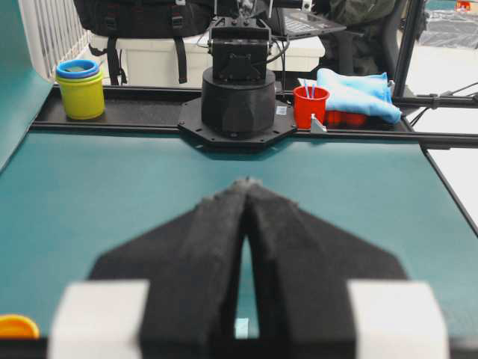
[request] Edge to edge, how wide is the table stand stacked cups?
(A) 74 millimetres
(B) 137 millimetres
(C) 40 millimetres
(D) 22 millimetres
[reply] A
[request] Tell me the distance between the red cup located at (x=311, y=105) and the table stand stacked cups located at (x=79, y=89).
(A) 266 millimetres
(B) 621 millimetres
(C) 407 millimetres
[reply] C
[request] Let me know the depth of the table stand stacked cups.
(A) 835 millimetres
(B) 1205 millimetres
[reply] A
